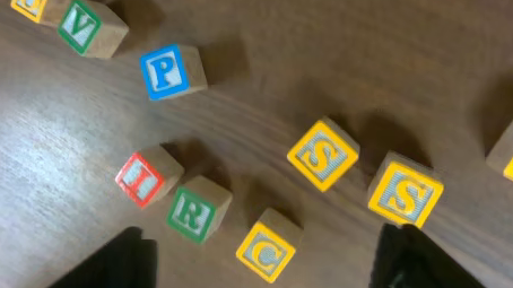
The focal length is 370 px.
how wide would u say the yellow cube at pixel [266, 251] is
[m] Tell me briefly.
About 0.030m across.
